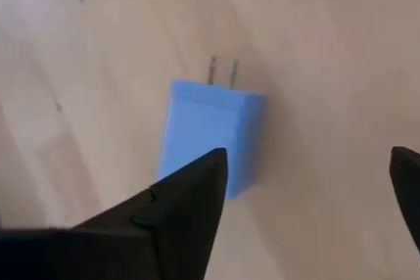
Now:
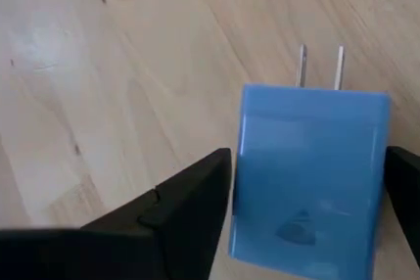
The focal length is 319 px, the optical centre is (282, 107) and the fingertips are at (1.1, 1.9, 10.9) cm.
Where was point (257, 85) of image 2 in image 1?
[182, 81]
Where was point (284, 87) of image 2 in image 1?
[199, 83]
